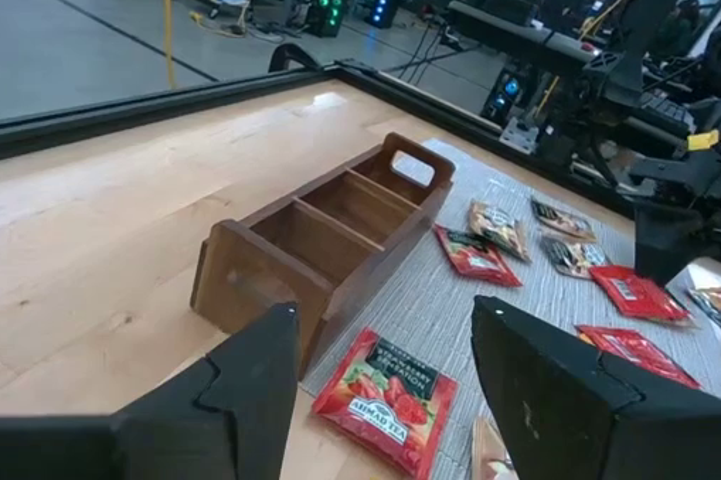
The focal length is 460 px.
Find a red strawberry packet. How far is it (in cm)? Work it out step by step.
Position in the image: (387, 395)
Edges: (339, 368), (440, 433)
Span in pixels = sqrt((440 - 339)^2 + (433 - 368)^2) = 120 px
Physical span: about 6.3 cm
Distance from the camera = focal length * physical span / span in pixels = 460 * 6.3 / 120 = 24.1 cm
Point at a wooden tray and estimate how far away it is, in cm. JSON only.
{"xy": [315, 251], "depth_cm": 30.4}
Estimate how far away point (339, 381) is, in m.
0.246
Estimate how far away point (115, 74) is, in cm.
249.3
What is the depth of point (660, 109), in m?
1.062
